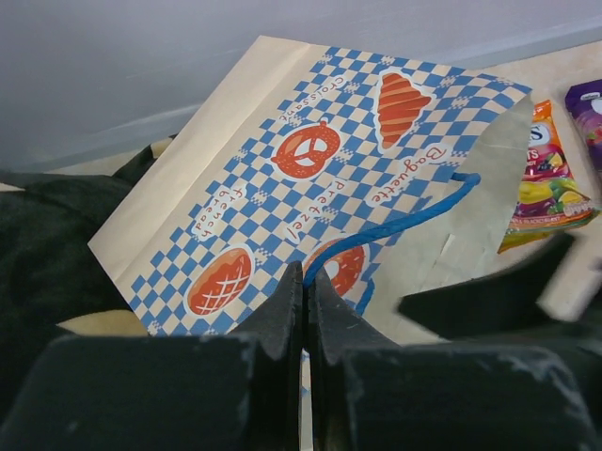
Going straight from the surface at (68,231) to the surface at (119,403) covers thirty-seven centimetres.
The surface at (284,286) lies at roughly twelve centimetres from the camera.
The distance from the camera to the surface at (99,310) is thirty-three centimetres.
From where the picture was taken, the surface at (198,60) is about forty-five centimetres away.
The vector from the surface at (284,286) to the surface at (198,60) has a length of forty-two centimetres.
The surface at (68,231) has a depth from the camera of thirty-four centimetres.
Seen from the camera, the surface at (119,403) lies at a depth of three centimetres.
